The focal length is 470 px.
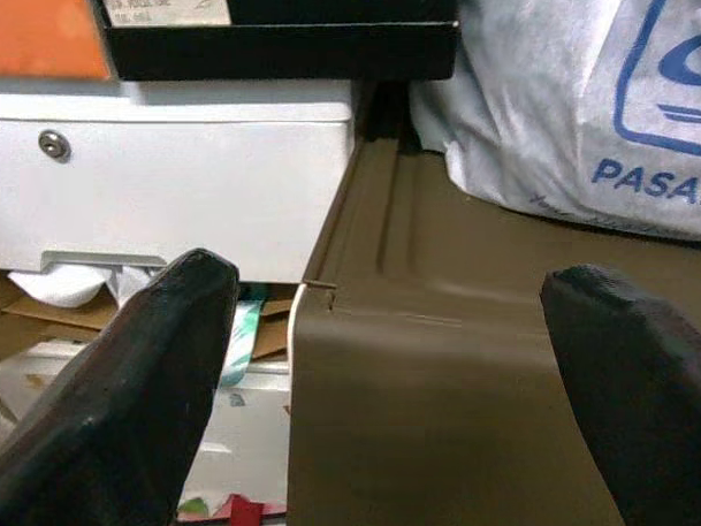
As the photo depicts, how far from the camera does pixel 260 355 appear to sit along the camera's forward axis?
1.464ft

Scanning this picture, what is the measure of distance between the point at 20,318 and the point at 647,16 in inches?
21.96

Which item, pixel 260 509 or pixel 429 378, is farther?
pixel 260 509

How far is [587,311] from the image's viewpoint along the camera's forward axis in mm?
84

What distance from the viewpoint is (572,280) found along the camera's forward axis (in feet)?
0.301

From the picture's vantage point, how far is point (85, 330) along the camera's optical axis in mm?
472

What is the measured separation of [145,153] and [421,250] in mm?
219

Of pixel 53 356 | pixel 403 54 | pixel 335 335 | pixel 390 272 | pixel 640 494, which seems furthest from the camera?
pixel 53 356

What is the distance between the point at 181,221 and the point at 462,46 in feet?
0.805

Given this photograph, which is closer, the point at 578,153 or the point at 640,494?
the point at 640,494

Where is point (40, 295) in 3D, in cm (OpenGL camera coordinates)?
(-28.3, -2.9, -42.9)

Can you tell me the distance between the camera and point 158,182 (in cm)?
35.3

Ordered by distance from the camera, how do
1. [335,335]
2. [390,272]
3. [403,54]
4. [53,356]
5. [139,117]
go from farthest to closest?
1. [53,356]
2. [139,117]
3. [403,54]
4. [390,272]
5. [335,335]

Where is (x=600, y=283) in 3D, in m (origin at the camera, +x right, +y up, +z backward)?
(0.045, -0.004, -0.084)

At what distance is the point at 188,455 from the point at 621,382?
70mm

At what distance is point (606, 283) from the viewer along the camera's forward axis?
0.084 m

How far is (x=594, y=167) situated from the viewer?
0.838 feet

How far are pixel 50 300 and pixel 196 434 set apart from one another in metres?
0.435

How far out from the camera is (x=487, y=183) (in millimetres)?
303

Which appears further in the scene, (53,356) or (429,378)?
(53,356)

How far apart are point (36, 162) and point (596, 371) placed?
1.293 feet

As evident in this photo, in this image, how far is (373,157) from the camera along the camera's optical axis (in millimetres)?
317

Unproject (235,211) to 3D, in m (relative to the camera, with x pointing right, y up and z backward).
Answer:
(-0.090, 0.040, -0.366)
